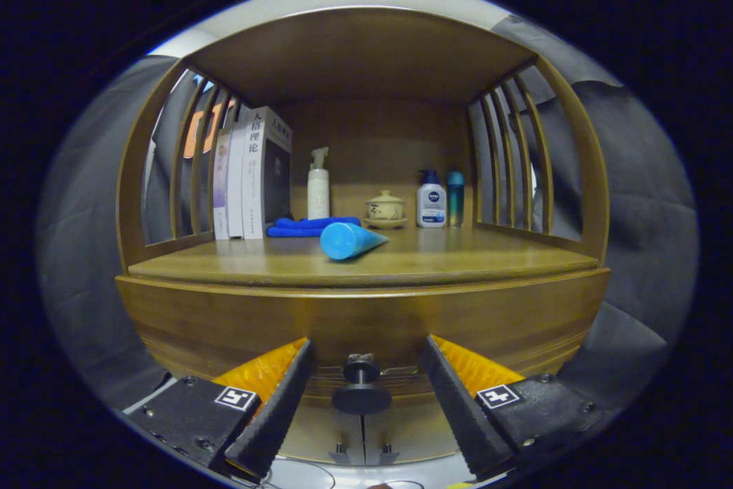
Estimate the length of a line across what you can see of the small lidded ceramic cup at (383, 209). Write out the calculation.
Actual span ≈ 7.0 cm
Edge pixels: (366, 209), (404, 209)
Span in pixels = 404 − 366 = 38 px
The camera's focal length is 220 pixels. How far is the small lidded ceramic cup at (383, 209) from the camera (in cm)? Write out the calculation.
Distance = focal length × actual span ÷ span in pixels = 220 × 7.0 ÷ 38 = 40.5 cm
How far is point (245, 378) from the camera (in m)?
0.081
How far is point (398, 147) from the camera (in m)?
0.437
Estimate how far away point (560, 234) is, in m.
0.224
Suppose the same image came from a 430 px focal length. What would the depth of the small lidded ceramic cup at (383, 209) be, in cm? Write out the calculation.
Distance = focal length × actual span ÷ span in pixels = 430 × 7.0 ÷ 38 = 79.2 cm
